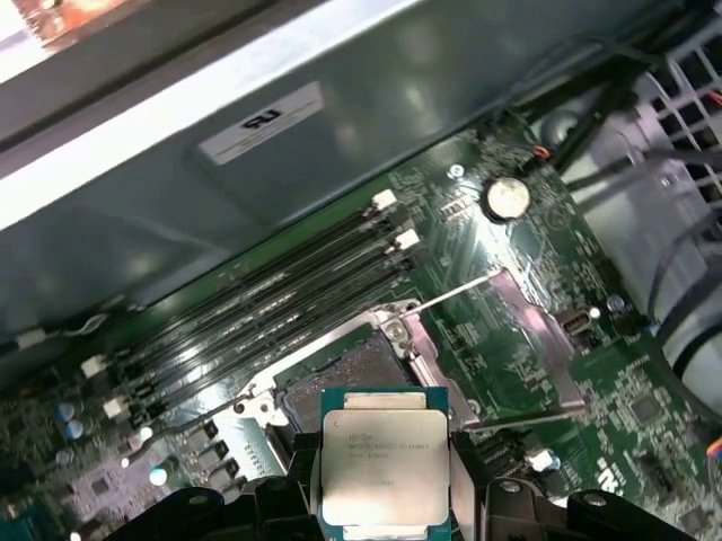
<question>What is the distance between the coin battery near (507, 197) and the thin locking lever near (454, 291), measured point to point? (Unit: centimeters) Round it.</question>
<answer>about 5 cm</answer>
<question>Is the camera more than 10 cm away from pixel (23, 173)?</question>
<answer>no</answer>
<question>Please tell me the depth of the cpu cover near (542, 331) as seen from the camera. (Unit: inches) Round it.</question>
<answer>about 8 in</answer>
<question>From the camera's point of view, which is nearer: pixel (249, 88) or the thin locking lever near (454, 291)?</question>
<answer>pixel (249, 88)</answer>
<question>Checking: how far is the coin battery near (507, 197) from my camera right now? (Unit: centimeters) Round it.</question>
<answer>about 21 cm</answer>
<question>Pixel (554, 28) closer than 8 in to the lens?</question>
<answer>yes</answer>
